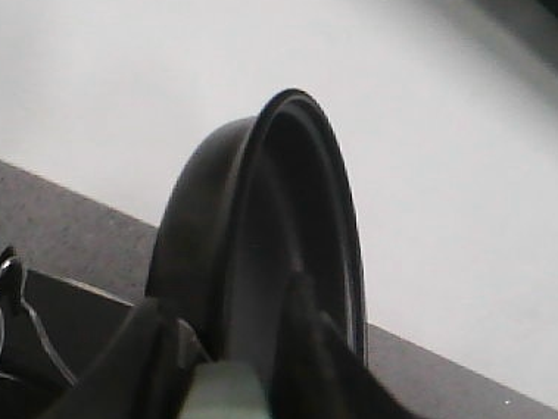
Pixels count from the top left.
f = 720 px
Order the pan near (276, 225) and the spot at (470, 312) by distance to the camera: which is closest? The pan near (276, 225).
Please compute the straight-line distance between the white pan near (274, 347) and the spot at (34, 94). Not in this picture.
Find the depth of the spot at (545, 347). ~79 centimeters.
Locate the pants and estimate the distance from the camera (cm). No pants in view.
